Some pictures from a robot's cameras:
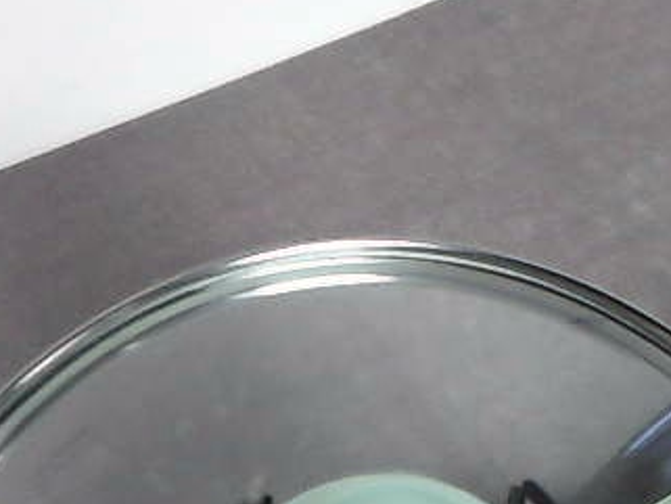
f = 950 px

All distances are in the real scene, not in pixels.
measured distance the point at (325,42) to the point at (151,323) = 19.9 in.
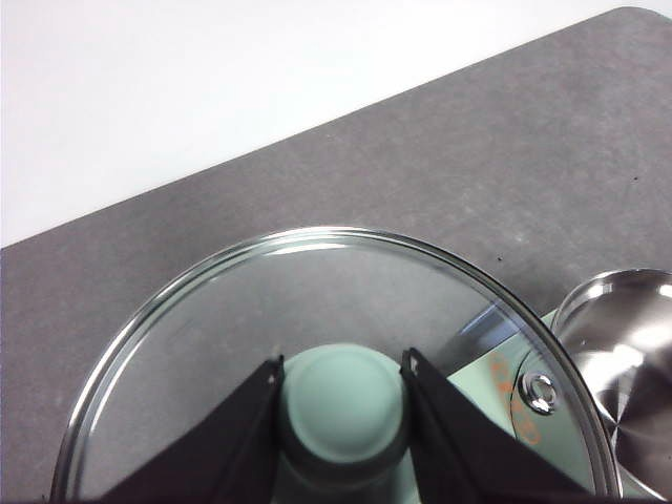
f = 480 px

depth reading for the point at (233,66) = 20.0 in.
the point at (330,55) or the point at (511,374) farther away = The point at (330,55).
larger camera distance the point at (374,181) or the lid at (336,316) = The point at (374,181).
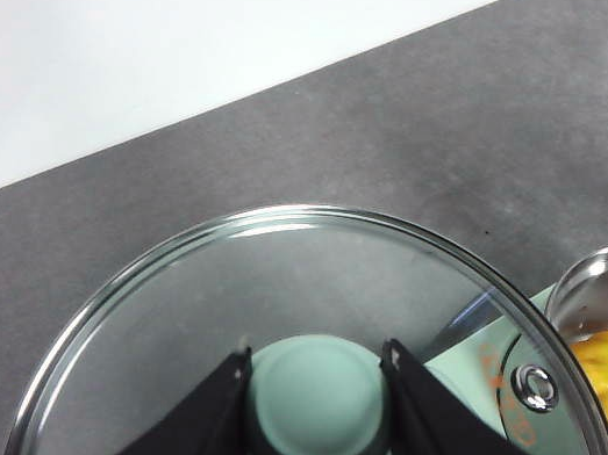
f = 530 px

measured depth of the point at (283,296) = 6.5 in.
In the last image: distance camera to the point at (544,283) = 18.3 in.
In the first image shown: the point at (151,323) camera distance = 6.5 in.
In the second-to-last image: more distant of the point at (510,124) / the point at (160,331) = The point at (510,124).
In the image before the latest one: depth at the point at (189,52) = 18.6 in.
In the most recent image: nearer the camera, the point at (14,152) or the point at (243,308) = The point at (243,308).
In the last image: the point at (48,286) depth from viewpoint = 18.4 in.
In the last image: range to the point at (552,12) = 28.0 in.
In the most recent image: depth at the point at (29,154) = 20.7 in.
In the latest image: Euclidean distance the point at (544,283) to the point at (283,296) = 14.7 in.
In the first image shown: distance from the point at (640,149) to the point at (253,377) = 17.8 in.
